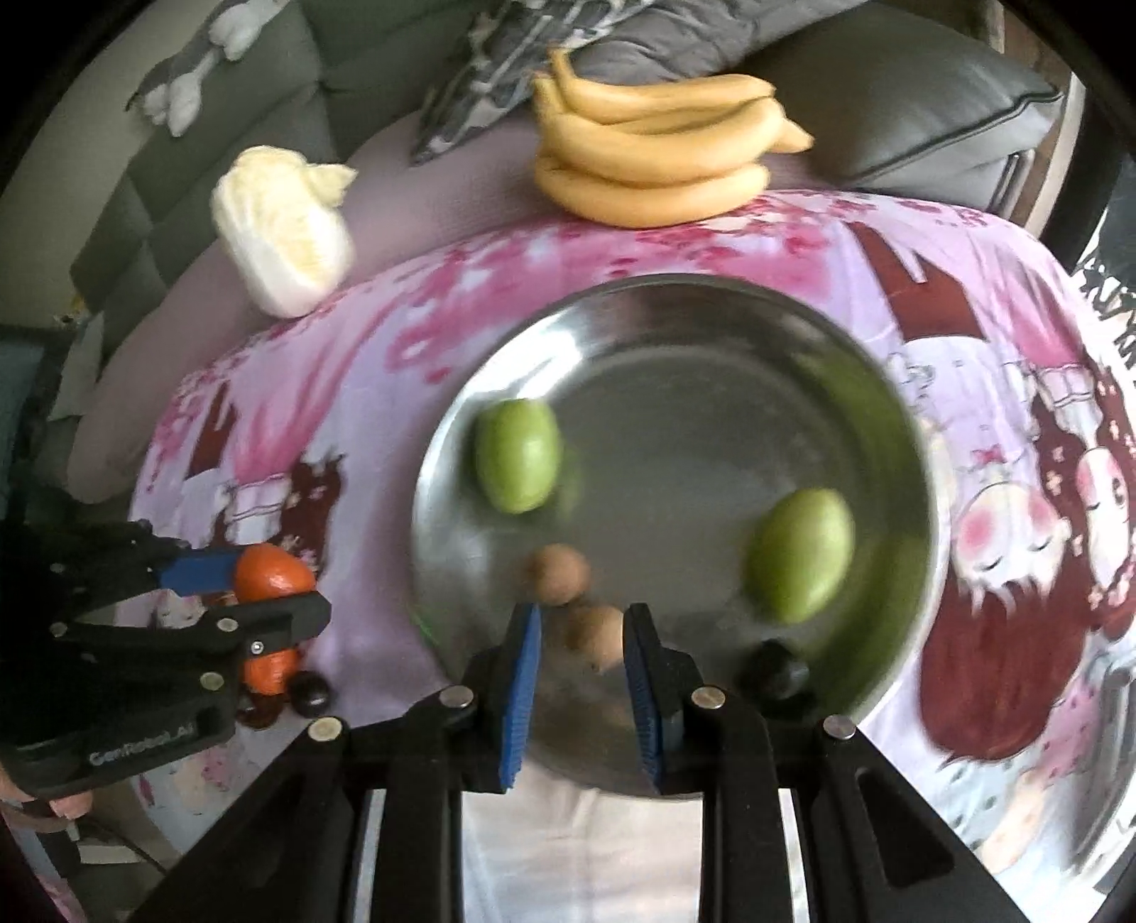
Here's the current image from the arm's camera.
Can the hand, opened 0.08 m, get around the green fruit located at [518, 450]? (Y/N)

Y.

If I'm looking through this camera, how far away is the pink printed cloth located at [297, 444]?

0.278 m.

